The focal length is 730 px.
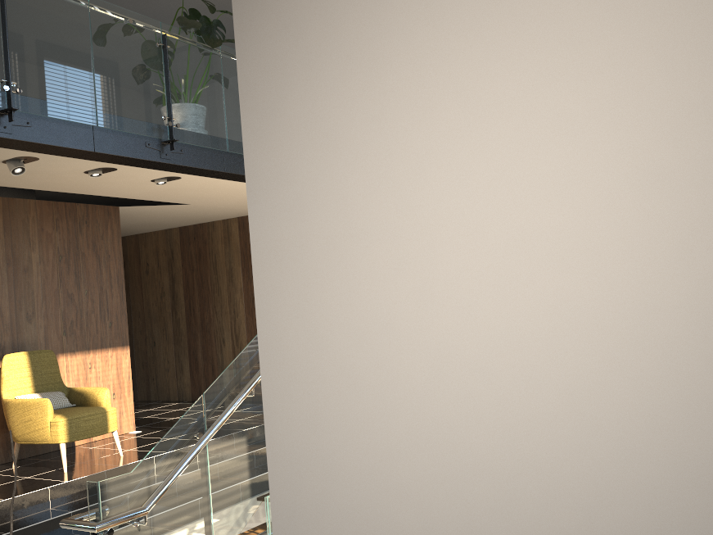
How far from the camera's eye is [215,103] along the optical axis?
6.95m

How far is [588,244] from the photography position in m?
0.49

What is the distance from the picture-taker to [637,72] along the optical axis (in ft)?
1.57

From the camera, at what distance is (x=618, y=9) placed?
1.59ft

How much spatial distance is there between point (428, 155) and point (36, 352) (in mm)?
7683

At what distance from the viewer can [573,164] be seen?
1.64ft

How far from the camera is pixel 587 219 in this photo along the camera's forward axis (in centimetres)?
50

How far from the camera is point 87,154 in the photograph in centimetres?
586

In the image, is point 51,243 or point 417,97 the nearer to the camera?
point 417,97

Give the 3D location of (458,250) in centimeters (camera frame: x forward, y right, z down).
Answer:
(55, 8, -1)

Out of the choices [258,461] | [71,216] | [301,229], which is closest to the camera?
[301,229]

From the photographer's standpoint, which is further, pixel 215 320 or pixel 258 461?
pixel 215 320

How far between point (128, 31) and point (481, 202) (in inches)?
246

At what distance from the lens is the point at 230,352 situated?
35.2ft

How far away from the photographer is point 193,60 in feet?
22.2

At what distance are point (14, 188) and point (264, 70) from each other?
358 inches

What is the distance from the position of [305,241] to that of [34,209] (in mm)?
7993

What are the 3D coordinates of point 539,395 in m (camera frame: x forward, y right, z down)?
(0.51, 0.13, 0.09)

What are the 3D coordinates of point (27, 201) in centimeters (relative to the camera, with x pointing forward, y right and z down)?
(777, -348, -70)

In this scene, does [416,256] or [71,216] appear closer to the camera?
[416,256]

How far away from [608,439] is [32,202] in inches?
324

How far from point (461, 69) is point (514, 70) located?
4 centimetres

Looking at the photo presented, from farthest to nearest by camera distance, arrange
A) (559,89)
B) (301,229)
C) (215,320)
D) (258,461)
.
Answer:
(215,320) → (258,461) → (301,229) → (559,89)
